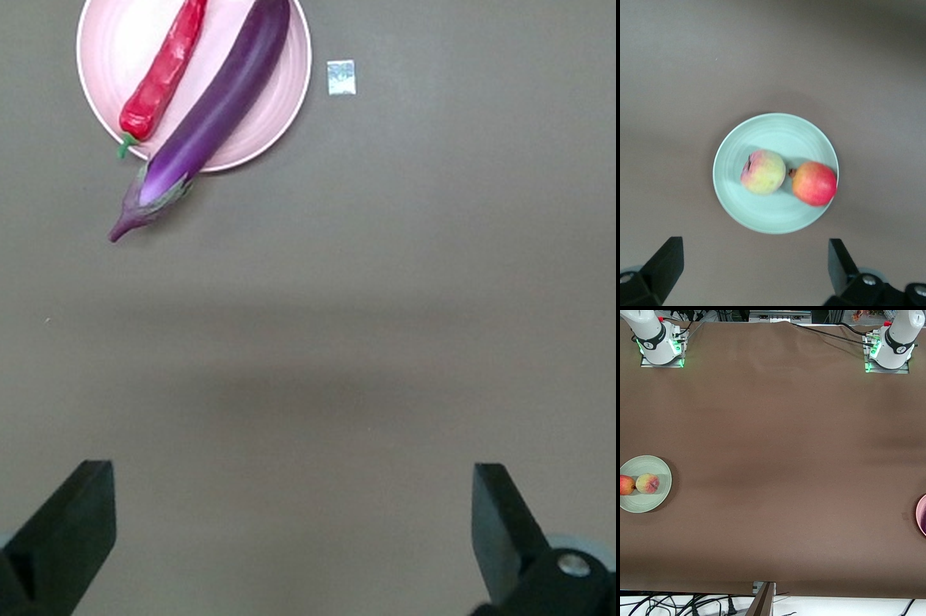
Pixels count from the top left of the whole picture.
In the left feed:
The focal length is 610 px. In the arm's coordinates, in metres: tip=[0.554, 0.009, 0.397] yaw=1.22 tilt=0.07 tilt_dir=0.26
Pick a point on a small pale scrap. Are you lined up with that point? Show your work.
Small pale scrap: pixel (342, 75)
Where the gripper would land: (306, 252)
Gap right in the image: about 0.036 m
Gap up in the image: about 0.159 m
Image right, in the arm's axes = (cos(yaw), sin(yaw)) = (cos(1.22), sin(1.22)) = (0.344, 0.939)
Image up, in the arm's axes = (-sin(yaw), cos(yaw)) = (-0.939, 0.344)
Move = gap right * image right + gap up * image up = 0.036 * (0.344, 0.939) + 0.159 * (-0.939, 0.344) = (-0.137, 0.088) m
Goal = tip + move = (0.554, 0.009) + (-0.137, 0.088) = (0.417, 0.097) m
Length of the move = sqrt((-0.137)^2 + 0.088^2) = 0.163 m
Lined up (within 0.02 m)? 0.163 >= 0.02, so no
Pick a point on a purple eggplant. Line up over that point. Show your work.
Purple eggplant: pixel (213, 99)
Where the gripper would land: (306, 252)
Gap right in the image: about -0.073 m
Gap up in the image: about 0.136 m
Image right, in the arm's axes = (cos(yaw), sin(yaw)) = (cos(1.22), sin(1.22)) = (0.344, 0.939)
Image up, in the arm's axes = (-sin(yaw), cos(yaw)) = (-0.939, 0.344)
Move = gap right * image right + gap up * image up = -0.073 * (0.344, 0.939) + 0.136 * (-0.939, 0.344) = (-0.153, -0.022) m
Goal = tip + move = (0.554, 0.009) + (-0.153, -0.022) = (0.401, -0.013) m
Length of the move = sqrt((-0.153)^2 + (-0.022)^2) = 0.155 m
Lined up already (within 0.02 m)? 0.155 >= 0.02, so no
